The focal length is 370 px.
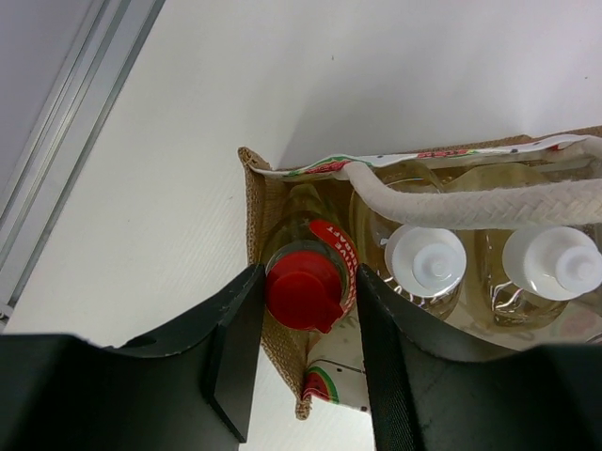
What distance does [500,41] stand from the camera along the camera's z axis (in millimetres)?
312

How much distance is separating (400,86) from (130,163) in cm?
25.5

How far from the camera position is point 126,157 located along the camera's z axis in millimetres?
340

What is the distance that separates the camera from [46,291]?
35.2 centimetres

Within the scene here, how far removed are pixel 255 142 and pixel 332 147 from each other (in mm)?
69

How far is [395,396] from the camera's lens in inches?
3.07

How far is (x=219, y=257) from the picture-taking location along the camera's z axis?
0.339 meters

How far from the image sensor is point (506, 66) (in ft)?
1.026

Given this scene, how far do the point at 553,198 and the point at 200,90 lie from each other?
0.316m

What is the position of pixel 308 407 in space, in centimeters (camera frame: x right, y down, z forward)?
(0.2, 9.1, 18.3)

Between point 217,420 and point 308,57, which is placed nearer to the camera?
point 217,420

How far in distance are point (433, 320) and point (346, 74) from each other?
0.919ft

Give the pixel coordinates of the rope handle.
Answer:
[470,202]

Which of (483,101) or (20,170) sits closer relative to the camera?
(483,101)

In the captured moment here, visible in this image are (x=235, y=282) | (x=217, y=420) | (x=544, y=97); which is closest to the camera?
(x=217, y=420)

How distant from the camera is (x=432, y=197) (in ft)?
0.328

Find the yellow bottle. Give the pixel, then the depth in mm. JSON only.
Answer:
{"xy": [293, 221], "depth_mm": 179}

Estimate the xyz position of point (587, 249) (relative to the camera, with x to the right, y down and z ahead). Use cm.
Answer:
(10.5, 0.9, 13.5)

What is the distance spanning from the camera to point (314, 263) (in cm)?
13.3
